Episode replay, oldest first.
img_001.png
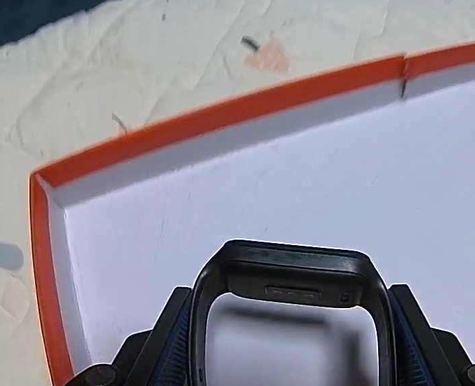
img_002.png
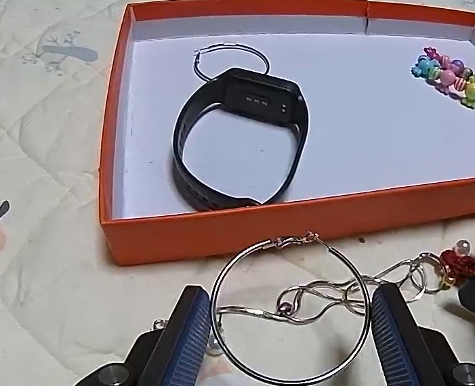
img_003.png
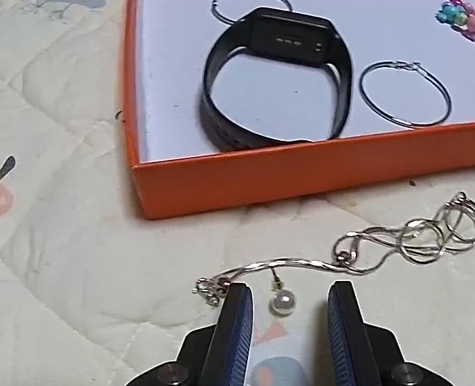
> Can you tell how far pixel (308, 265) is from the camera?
15.7 cm.
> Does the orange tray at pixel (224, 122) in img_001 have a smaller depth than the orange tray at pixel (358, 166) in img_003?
No.
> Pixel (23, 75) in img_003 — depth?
21.7 cm.
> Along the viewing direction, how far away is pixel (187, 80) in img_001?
25.7 cm.
